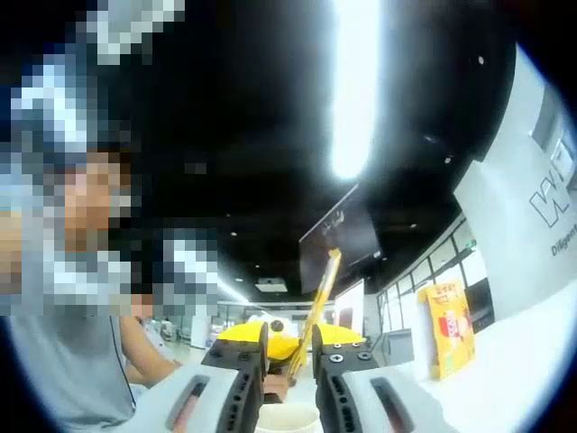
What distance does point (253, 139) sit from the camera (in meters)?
1.822

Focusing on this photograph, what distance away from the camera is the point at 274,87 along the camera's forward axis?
1.378m

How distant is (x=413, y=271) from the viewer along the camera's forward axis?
13.254 feet

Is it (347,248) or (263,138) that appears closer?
(347,248)

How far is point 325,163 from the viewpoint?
2.075 m

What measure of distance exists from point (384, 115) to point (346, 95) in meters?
0.613

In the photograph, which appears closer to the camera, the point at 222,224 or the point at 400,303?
the point at 222,224

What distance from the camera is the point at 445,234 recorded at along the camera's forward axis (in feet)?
9.072

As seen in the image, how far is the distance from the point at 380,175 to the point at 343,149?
0.821m

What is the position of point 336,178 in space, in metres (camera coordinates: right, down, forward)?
(0.547, -0.674, 2.222)

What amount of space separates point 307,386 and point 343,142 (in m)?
1.882

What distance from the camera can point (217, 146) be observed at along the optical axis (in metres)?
1.847

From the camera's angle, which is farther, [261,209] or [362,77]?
[261,209]

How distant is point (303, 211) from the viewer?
2689mm

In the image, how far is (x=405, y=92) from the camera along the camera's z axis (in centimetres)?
130.8

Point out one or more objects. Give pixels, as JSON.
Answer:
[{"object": "yellow carton", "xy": [448, 327]}]

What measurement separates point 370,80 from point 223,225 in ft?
9.012

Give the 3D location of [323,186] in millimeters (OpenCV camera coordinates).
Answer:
(392, -591, 2331)
